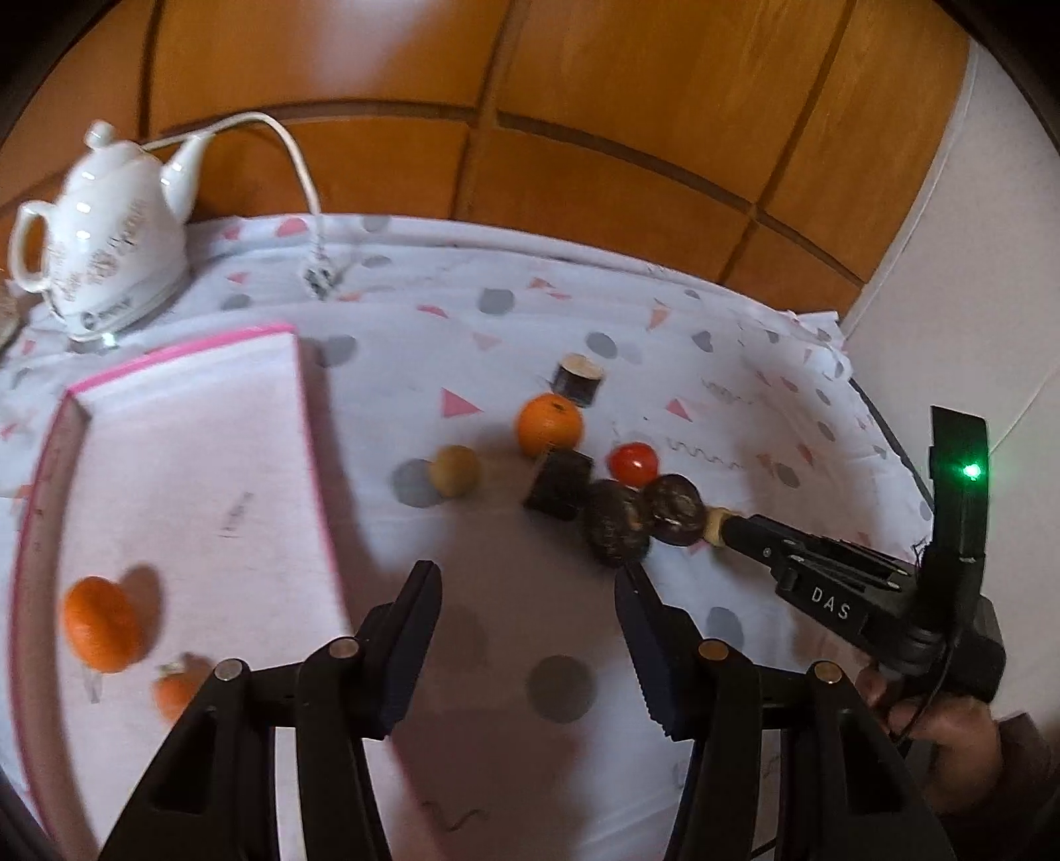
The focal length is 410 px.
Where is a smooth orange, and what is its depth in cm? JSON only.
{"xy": [550, 420], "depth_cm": 22.0}
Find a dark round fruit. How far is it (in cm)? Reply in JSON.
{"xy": [679, 512], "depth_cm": 21.7}
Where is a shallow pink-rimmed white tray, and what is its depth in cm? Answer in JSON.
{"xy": [178, 509], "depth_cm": 14.8}
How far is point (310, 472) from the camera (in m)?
0.173
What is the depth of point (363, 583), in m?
0.161
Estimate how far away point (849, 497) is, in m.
0.323
